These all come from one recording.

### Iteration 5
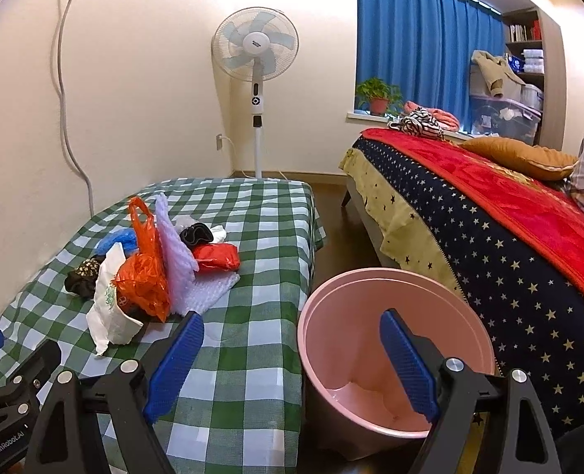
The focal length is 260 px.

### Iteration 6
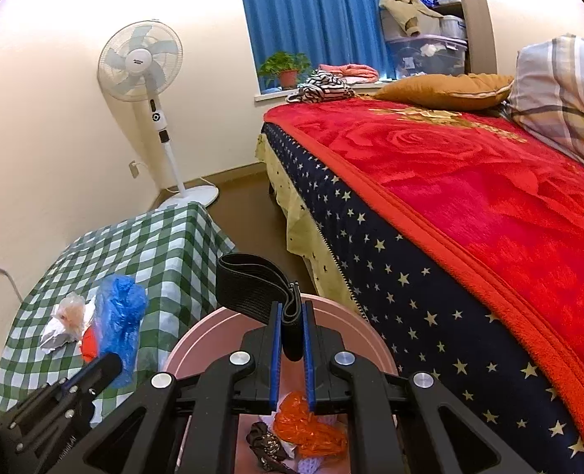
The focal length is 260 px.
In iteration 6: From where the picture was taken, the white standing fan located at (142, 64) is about 32.4 inches away.
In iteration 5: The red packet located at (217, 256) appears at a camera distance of 11.8 inches.
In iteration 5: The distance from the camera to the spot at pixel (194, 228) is 12.5 inches.
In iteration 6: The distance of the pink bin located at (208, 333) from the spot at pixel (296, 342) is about 8.7 inches.
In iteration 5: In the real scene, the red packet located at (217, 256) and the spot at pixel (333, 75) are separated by 59.9 inches, point to point.
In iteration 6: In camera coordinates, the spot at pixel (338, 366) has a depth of 2.8 inches.
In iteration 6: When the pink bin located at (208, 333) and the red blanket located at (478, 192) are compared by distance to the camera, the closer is the red blanket.
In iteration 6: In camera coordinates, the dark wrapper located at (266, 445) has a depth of 12.9 inches.
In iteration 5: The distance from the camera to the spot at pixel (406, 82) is 71.8 inches.
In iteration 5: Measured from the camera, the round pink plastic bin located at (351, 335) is 15.4 inches away.
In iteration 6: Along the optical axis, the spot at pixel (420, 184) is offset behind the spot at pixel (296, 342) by 4.1 inches.
